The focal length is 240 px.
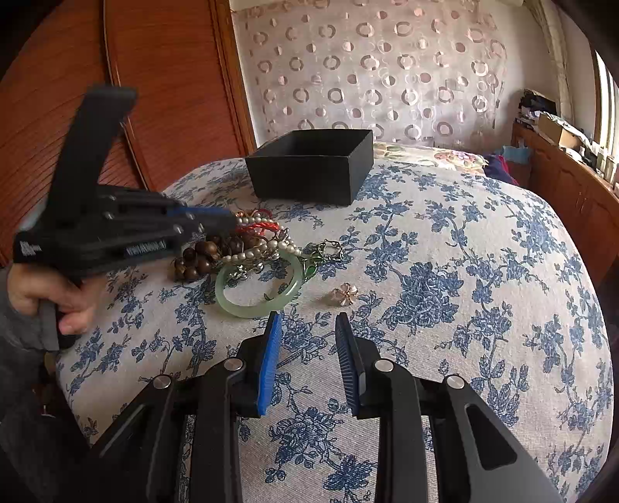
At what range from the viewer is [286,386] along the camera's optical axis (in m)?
0.122

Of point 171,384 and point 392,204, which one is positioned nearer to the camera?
point 171,384

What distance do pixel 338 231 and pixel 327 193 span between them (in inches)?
2.11

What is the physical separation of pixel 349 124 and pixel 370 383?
2.188 metres

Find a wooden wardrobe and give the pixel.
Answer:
(154, 77)

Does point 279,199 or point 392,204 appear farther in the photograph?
point 279,199

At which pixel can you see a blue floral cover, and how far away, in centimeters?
(464,271), 16.1 centimeters

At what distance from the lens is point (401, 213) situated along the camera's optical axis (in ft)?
0.745

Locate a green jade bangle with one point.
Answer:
(259, 290)

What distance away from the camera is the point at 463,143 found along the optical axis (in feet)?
5.030

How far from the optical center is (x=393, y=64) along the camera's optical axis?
132.3cm

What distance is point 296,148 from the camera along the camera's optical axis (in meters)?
0.341

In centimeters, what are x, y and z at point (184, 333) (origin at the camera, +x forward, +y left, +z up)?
(15.6, 9.2, -5.4)

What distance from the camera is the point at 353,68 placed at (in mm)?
1461

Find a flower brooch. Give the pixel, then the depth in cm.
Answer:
(345, 293), 16.0 cm

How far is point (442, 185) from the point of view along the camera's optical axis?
26.3 cm

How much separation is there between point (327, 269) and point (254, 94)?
7.871ft

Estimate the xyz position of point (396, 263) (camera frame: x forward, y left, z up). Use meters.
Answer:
(0.179, -0.070, -0.002)

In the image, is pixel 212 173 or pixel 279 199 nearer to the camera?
pixel 279 199

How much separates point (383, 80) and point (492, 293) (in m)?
2.045

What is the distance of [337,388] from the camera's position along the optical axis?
117 millimetres
